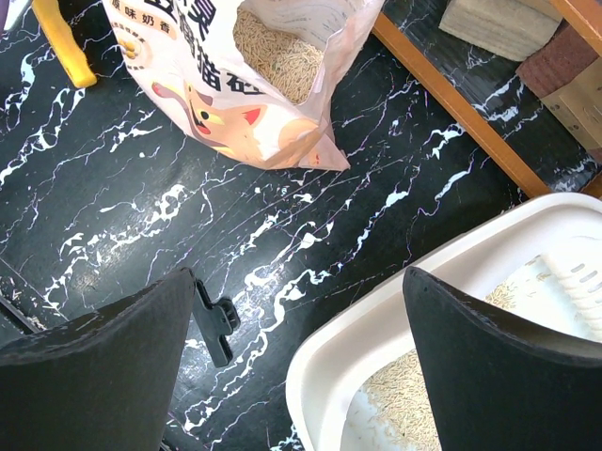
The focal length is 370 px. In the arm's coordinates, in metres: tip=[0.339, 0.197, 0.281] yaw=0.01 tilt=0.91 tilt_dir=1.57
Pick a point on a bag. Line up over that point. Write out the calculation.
Bag: pixel (202, 104)
Spot straight below the gripper: (300, 255)
Gap right in the image ≈ -0.073 m
Gap up in the image ≈ 0.121 m
Image right, in the arm's axes = (cos(yaw), sin(yaw)) = (cos(0.01), sin(0.01)) = (1.000, 0.010)
Image up, in the arm's axes = (-sin(yaw), cos(yaw)) = (-0.010, 1.000)
Move = gap right × image right + gap up × image up = -0.073 × (1.000, 0.010) + 0.121 × (-0.010, 1.000) = (-0.074, 0.120) m
New position = tip + move = (0.339, 0.197) + (-0.074, 0.120) = (0.265, 0.317) m
Length of the move = √((-0.074)² + 0.120²) = 0.141 m
Lined up to begin with (within 0.02 m)? 0.141 ≥ 0.02, so no
